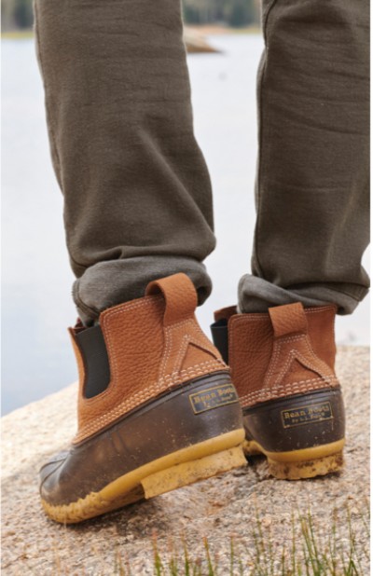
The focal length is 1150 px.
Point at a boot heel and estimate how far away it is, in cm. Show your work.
Pixel: (192, 472)
Opposite edges: (144, 488), (243, 454)
Span in pixels = sqrt((243 - 144)^2 + (488 - 454)^2) = 105 px
True span: about 10.6 cm
Distance from the camera = focal length * true span / span in pixels = 1150 * 10.6 / 105 = 116.1 cm
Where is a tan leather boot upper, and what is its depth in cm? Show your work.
Pixel: (146, 352)
Opposite edges: (75, 442), (195, 291)
Span in pixels = sqrt((195 - 75)^2 + (442 - 291)^2) = 193 px
True span: about 19.8 cm
Distance from the camera = focal length * true span / span in pixels = 1150 * 19.8 / 193 = 118.0 cm
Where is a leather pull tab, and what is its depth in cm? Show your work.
Pixel: (175, 296)
Opposite edges: (165, 278), (186, 318)
Span in pixels = sqrt((186 - 165)^2 + (318 - 278)^2) = 45 px
True span: about 4.6 cm
Distance from the camera = focal length * true span / span in pixels = 1150 * 4.6 / 45 = 117.6 cm
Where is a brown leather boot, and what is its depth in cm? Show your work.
Pixel: (145, 408)
Opposite edges: (92, 516), (195, 291)
Span in pixels = sqrt((195 - 92)^2 + (516 - 291)^2) = 247 px
True span: about 25.5 cm
Distance from the camera = focal length * true span / span in pixels = 1150 * 25.5 / 247 = 118.7 cm
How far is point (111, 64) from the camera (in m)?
1.162
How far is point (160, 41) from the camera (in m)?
1.181
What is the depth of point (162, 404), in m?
1.168
